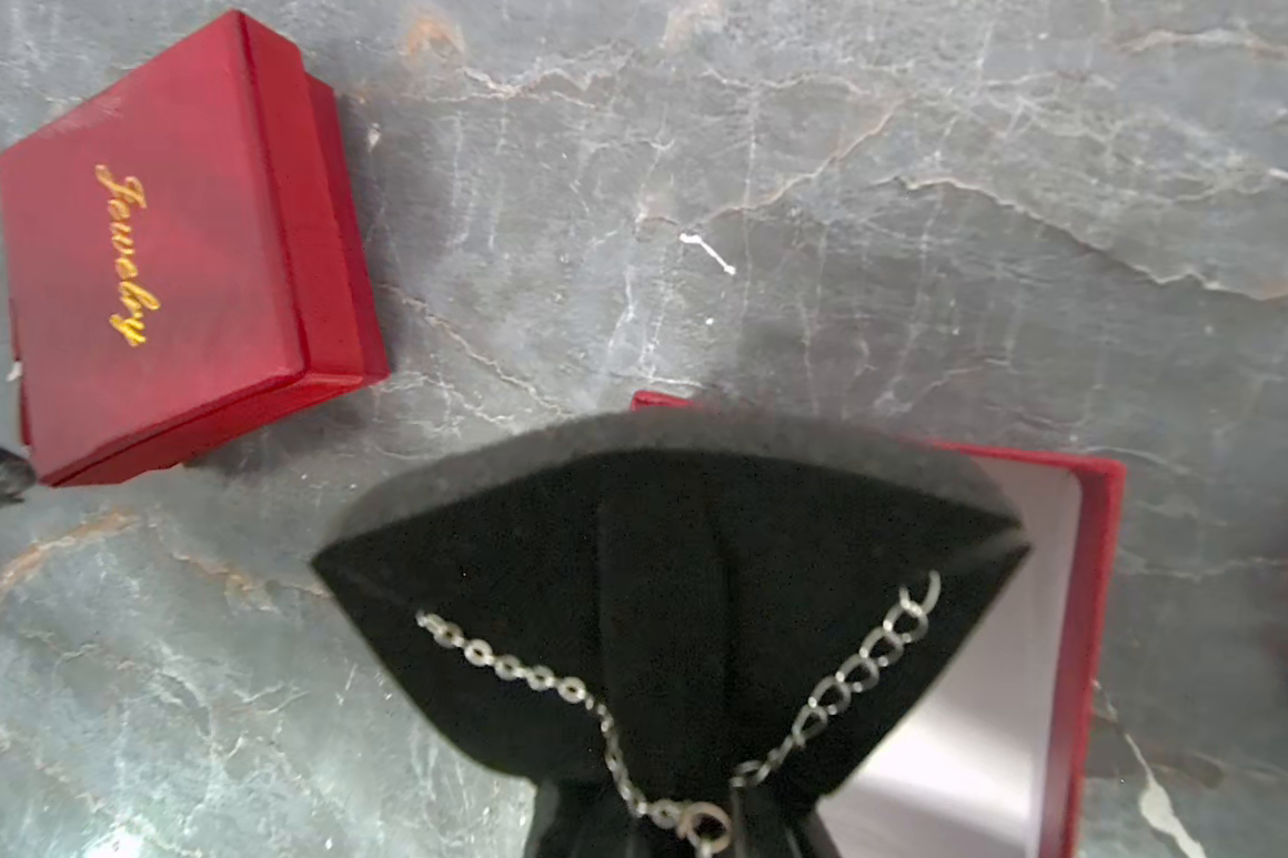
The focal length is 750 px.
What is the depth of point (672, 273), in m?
0.172
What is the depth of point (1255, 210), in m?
0.136
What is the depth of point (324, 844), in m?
0.190
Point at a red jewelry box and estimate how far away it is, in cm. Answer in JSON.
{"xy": [188, 280], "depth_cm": 17.1}
